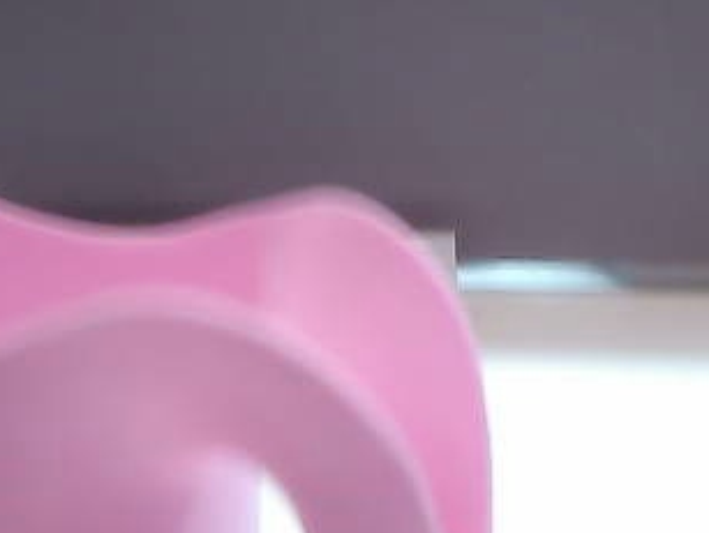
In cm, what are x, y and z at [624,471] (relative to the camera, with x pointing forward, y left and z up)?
(48.3, -12.5, -9.5)

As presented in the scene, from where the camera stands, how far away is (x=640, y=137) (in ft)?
2.08

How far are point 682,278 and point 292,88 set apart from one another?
0.917 feet

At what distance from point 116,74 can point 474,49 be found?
0.24m

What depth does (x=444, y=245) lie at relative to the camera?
66.4 cm

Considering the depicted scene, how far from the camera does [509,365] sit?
23.42 inches

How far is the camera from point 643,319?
0.64 metres

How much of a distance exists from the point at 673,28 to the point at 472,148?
142 mm

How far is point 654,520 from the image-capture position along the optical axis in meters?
0.45

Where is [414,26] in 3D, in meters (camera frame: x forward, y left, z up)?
(0.644, -0.037, 0.148)

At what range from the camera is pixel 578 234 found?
2.199 ft

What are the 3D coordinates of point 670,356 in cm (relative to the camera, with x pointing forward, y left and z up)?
(58.7, -17.9, -5.1)

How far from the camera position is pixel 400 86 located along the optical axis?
26.02 inches

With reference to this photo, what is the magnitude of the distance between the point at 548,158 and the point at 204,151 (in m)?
0.23

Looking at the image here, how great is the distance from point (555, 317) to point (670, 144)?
0.418 ft

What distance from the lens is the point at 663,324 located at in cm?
62.8

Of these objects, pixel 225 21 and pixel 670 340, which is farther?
pixel 225 21

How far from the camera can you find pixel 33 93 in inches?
28.85

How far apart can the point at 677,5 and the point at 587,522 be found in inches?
12.30
